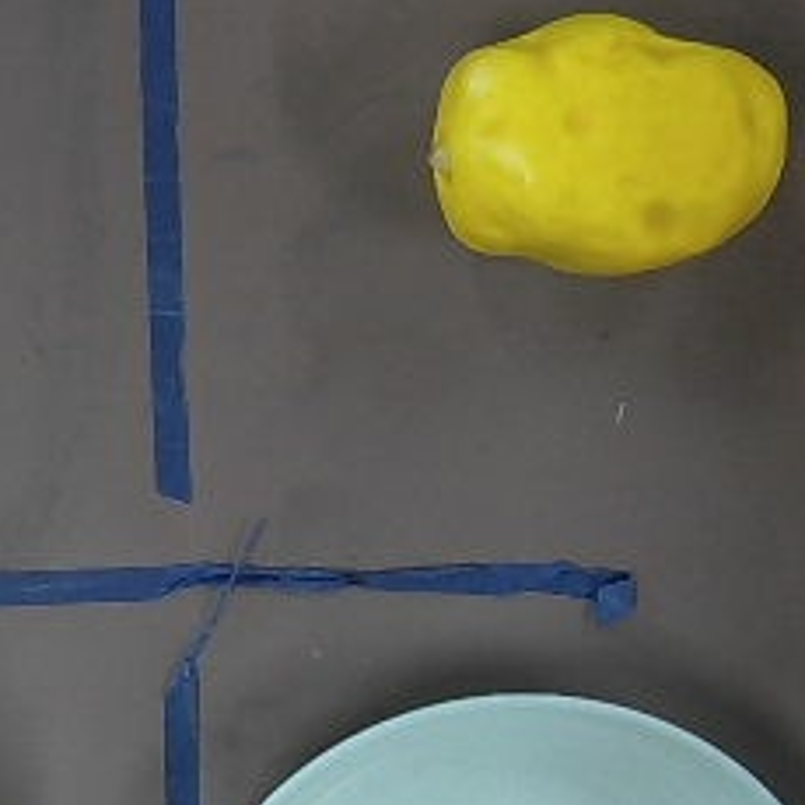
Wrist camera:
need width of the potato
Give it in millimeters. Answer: 64
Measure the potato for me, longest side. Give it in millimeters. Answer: 90
